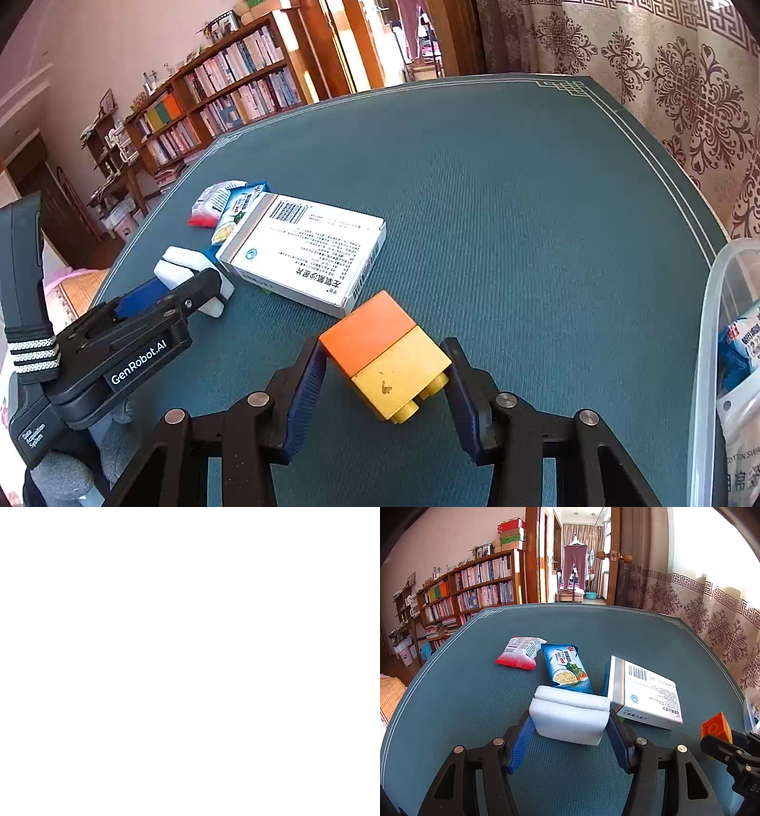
Tell me the distance from the camera to the white medicine box at pixel (646, 695).
=> 13.7 centimetres
Order the spot at (542, 792) and the teal table mat at pixel (463, 697) by distance to the camera: which is closest?
=> the spot at (542, 792)
Tell me if the blue cracker packet at pixel (567, 669) is beyond 10 centimetres from the camera. (yes/no)
=> yes
Which is closest to the camera between the red-and-white snack packet at pixel (520, 654) and the white foam sponge at pixel (570, 720)?
=> the white foam sponge
am i right that the spot at (460, 619) is further from camera than the spot at (659, 629)
(yes/no)
=> yes
How far away does the spot at (576, 622) sit from the point where this was shot?
=> 32.8 centimetres
